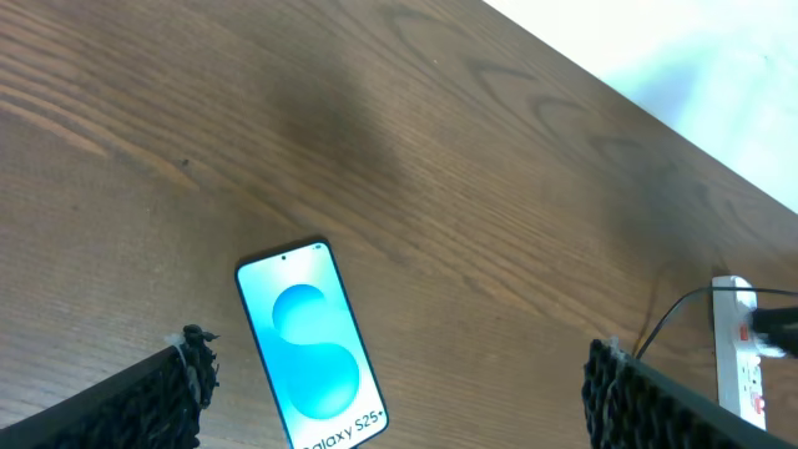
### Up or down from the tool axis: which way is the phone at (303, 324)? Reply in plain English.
In the gripper's own frame, pointing straight at the phone at (303, 324) requires the gripper to move down.

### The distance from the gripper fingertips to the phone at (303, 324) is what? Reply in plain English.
The straight-line distance between the gripper tips and the phone at (303, 324) is 0.224 metres.

